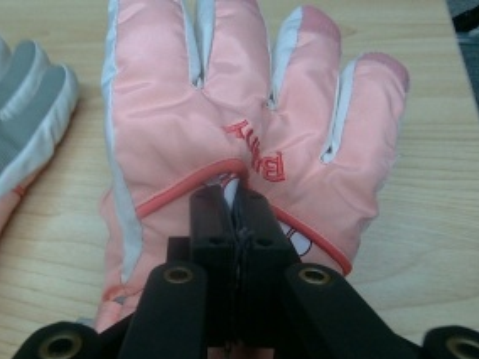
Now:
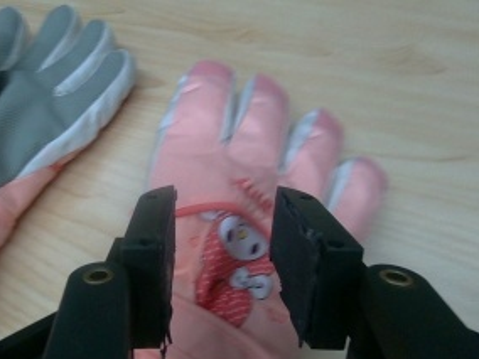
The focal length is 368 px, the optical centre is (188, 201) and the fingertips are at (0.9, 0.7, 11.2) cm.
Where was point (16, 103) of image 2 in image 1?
out of view
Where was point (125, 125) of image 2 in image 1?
[80, 137]
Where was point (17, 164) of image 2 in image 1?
out of view
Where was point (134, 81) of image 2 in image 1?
[78, 94]
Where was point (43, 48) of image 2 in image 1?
out of view
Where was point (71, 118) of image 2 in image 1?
[24, 138]
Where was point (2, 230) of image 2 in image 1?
out of view
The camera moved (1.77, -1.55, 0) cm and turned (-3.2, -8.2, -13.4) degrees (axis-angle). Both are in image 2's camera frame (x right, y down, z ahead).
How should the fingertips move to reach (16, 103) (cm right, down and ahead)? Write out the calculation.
In image 1: out of view, so can't triangulate
Estimated depth: about 20.7 cm
Right of the camera: about -9.8 cm
Down from the camera: about -5.6 cm
Offset = (right, down, depth) - fingertips = (-9.8, -5.6, 20.7) - (0.9, 0.7, 11.2) = (-10.7, -6.3, 9.5) cm
Between the fingers? no
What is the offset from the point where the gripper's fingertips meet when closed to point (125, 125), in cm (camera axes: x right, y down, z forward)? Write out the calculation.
In image 1: (80, 137)
Lens distortion: small
With the camera's turn undone = (80, 137) rotated by (3.2, 8.2, 13.4) degrees = (153, 101)
Shift in x = 153 - 125 = 28 px
Pixels from centre = 153 - 188 = -35 px
Depth = (focal length * move right - pixels from centre * move ahead) / shift = (368 * 1.77 - (-35) * 0) / 28 = (651.36 - 0) / 28 = 651.36 / 28 = 23.3 cm
Right of the camera = (x - centre x) * depth / focal length = (125 - 188) * 23.3 / 368 = -4.0 cm
Down from the camera = (y - centre y) * depth / focal length = (125 - 201) * 23.3 / 368 = -4.8 cm
Offset = (right, down, depth) - fingertips = (-4.0, -4.8, 23.3) - (0.9, 0.7, 11.2) = (-4.9, -5.5, 12.1) cm
Between the fingers? no
